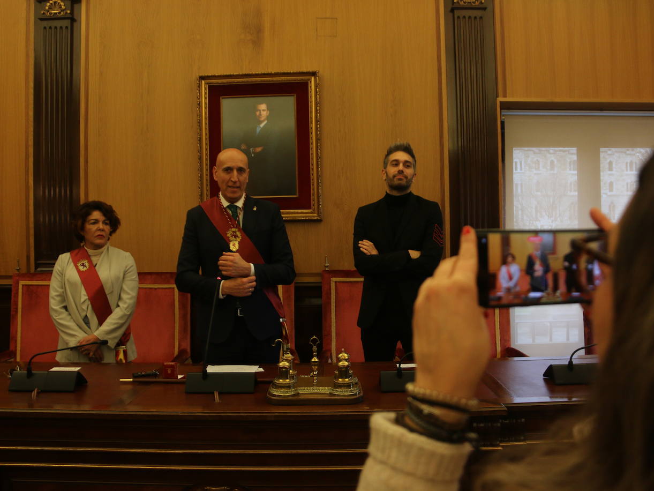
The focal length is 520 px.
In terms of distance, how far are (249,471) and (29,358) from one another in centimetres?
244

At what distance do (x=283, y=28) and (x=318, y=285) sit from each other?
1.98 m

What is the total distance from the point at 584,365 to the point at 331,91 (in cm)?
269

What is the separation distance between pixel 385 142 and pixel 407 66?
0.60m

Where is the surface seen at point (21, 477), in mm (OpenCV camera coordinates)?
(-1020, 774, 1706)

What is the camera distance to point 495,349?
3.18 meters

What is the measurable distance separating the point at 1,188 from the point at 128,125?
1.15 m

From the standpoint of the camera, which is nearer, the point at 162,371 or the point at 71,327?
the point at 162,371

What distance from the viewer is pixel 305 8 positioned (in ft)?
12.9

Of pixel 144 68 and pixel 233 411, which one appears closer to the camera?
pixel 233 411

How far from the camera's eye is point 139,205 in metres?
4.02

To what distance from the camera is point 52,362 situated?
8.26ft

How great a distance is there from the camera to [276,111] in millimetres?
3925

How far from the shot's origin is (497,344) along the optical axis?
320 centimetres

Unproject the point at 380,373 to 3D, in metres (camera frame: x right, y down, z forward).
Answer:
(0.21, 0.50, 2.03)

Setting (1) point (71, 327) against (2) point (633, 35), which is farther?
(2) point (633, 35)

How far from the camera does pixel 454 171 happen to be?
3946mm

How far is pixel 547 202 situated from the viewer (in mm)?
4292

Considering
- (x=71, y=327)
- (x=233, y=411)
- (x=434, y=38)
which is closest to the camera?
(x=233, y=411)

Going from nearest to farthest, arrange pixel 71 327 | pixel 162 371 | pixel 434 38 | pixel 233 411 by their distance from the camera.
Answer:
pixel 233 411 < pixel 162 371 < pixel 71 327 < pixel 434 38

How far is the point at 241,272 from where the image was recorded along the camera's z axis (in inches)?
103

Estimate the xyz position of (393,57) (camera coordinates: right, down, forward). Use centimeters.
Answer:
(51, -143, 395)

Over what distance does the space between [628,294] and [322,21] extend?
3.95m
